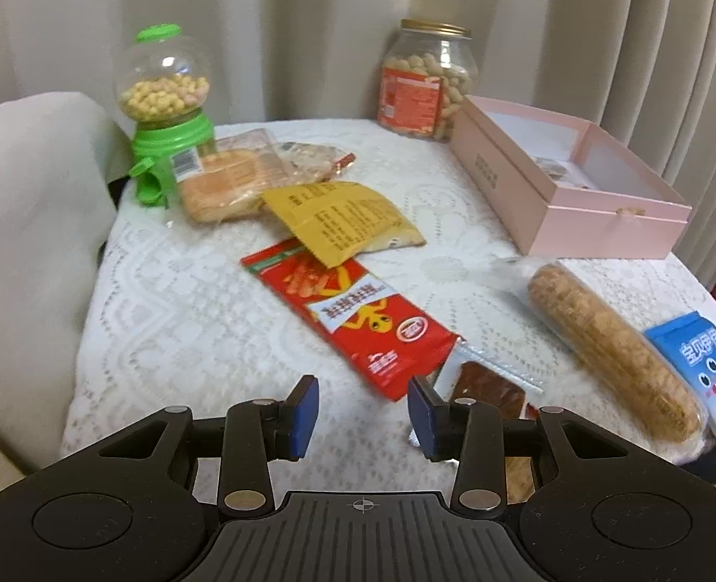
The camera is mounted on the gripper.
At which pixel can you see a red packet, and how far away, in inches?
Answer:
[355, 320], 9 inches
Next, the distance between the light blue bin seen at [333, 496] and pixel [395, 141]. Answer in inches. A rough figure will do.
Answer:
not in frame
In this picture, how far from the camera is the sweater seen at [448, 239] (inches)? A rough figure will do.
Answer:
not found
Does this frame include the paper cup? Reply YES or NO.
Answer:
NO
